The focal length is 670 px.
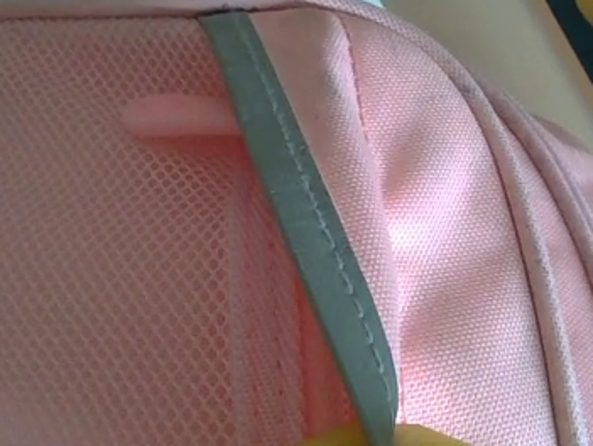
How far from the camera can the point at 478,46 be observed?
0.68 meters

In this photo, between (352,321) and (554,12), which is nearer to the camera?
(352,321)

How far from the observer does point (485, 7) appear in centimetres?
65.7

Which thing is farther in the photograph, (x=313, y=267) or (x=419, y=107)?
(x=419, y=107)

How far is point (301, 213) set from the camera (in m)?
0.10

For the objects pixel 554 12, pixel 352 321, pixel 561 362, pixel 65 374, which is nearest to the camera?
pixel 352 321

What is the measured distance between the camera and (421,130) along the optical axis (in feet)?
0.46

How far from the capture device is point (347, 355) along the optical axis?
0.09 meters

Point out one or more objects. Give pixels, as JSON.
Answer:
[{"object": "student bag", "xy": [21, 313]}]

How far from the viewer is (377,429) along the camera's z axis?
8.0 centimetres

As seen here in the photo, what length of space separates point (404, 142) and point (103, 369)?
0.235 feet

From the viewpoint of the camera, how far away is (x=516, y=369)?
0.13m

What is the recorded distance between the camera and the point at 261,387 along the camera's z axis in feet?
0.36

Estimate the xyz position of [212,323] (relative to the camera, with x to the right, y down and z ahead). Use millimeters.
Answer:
(-14, 16, 112)

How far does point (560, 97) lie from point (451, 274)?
575 millimetres

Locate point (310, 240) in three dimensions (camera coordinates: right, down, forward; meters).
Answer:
(0.002, 0.002, 0.094)

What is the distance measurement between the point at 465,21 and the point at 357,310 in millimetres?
649

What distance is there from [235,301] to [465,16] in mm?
633
